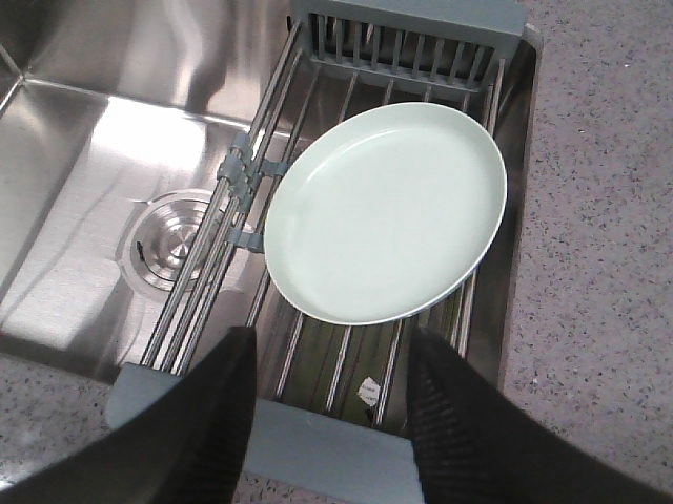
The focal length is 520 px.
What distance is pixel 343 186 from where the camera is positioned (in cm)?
40.4

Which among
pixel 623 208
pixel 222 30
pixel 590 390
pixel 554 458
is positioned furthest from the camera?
pixel 222 30

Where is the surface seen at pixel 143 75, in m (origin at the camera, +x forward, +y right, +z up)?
(0.579, -0.217, 0.179)

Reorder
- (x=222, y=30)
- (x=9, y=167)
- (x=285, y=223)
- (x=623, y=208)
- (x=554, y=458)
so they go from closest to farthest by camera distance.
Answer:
(x=554, y=458)
(x=623, y=208)
(x=285, y=223)
(x=222, y=30)
(x=9, y=167)

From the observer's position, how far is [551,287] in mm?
316

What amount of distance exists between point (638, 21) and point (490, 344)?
0.305 m

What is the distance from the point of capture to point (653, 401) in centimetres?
28.4

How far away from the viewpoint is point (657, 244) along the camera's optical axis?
1.075 ft

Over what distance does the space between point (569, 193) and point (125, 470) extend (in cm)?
34.0

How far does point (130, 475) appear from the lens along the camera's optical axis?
2.41 inches

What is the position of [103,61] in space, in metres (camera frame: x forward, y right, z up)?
(0.576, -0.260, 0.193)

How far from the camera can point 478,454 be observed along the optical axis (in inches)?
2.83

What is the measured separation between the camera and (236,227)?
15.20 inches

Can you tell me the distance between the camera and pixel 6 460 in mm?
304

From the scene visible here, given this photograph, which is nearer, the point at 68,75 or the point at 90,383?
the point at 90,383

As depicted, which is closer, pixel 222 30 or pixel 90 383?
pixel 90 383

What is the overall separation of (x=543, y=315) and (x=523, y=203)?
79 millimetres

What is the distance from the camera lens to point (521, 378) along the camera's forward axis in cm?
29.1

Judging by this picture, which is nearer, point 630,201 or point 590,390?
point 590,390

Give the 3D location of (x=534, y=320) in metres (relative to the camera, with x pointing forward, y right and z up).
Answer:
(0.306, 0.116, -0.051)

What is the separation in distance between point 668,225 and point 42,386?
0.404 meters

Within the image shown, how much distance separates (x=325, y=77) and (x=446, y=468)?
44.8cm

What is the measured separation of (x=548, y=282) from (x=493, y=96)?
0.176 m
